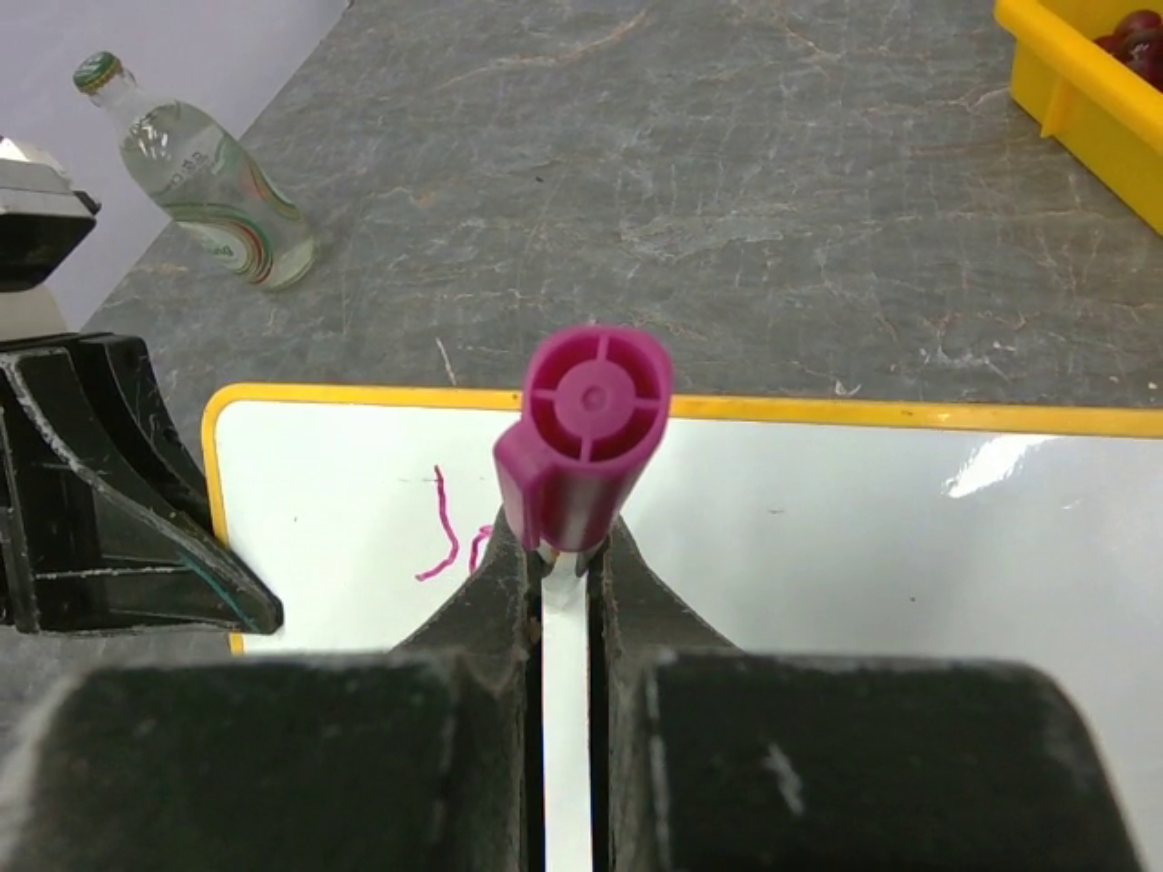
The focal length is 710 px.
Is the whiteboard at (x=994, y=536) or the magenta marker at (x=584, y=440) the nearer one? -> The magenta marker, it seems.
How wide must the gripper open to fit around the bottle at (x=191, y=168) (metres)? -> Probably around 0.064 m.
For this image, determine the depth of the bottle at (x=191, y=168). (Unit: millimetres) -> Around 440 mm.
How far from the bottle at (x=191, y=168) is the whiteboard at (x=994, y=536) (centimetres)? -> 47.7 cm
